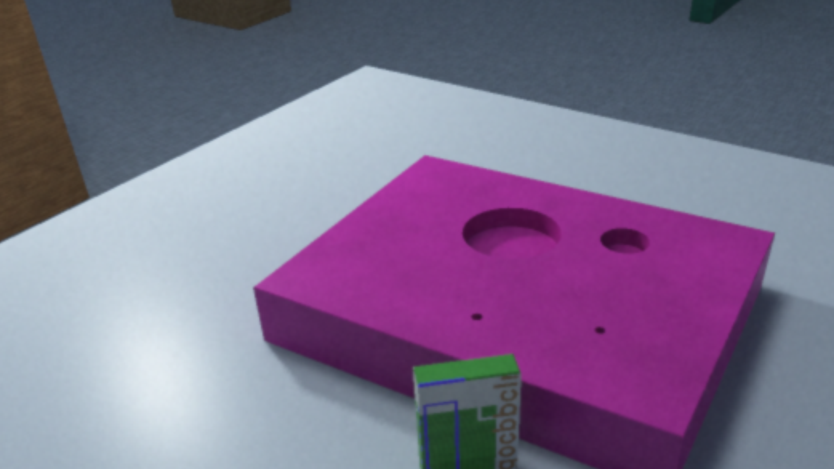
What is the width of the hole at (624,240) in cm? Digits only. 2.6
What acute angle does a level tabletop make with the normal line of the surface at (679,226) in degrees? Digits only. 90
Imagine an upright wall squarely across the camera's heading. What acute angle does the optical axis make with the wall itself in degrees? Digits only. 59
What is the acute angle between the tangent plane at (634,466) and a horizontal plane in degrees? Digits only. 90
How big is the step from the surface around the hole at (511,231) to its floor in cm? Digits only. 1.3
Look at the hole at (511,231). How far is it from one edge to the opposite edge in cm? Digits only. 5.4
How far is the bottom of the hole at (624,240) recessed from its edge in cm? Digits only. 1.0
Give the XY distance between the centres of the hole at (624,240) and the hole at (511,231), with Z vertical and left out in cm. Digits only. 6.1
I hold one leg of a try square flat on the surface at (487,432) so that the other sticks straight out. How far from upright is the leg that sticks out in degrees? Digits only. 90
